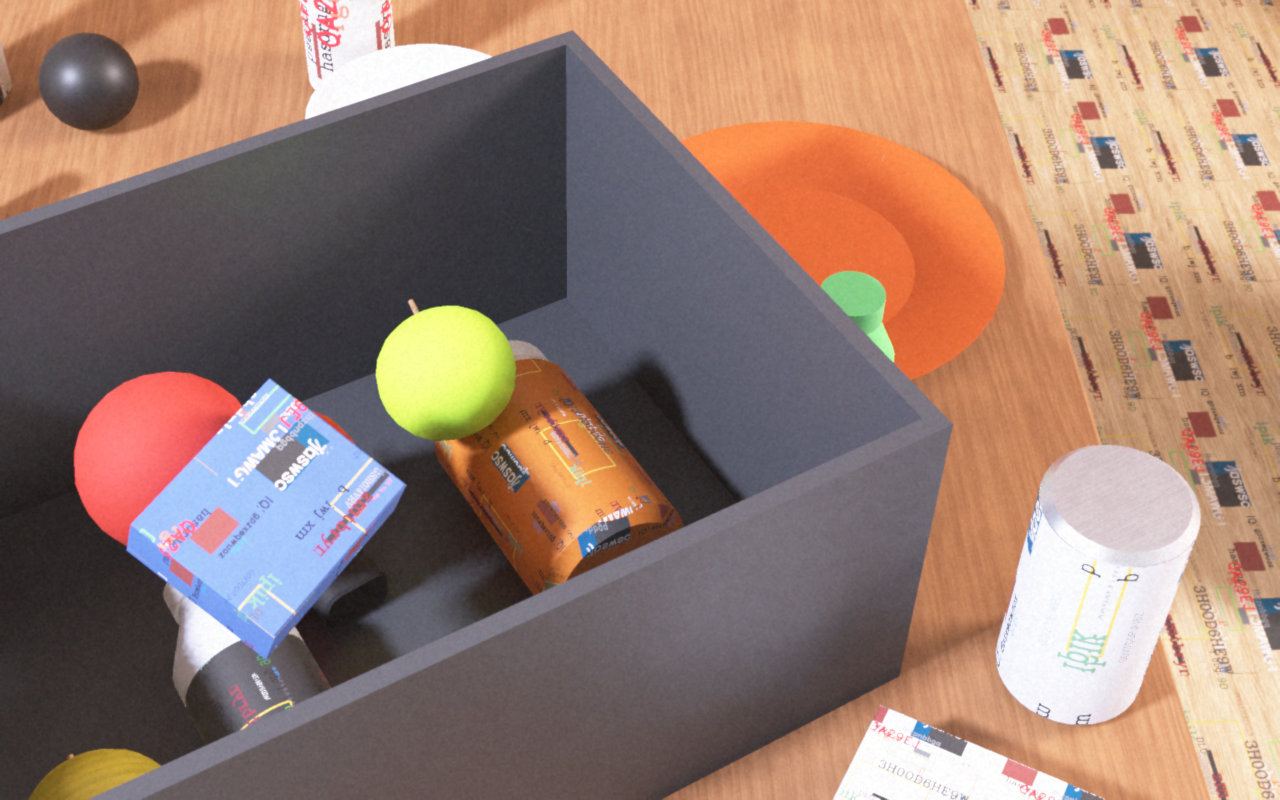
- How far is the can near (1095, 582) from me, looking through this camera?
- About 77.7 cm.
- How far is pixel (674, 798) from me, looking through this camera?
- About 82.1 cm.
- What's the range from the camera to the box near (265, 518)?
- About 72.8 cm.
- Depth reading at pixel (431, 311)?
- About 84.2 cm.
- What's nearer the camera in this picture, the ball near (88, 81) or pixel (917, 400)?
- Pixel (917, 400).
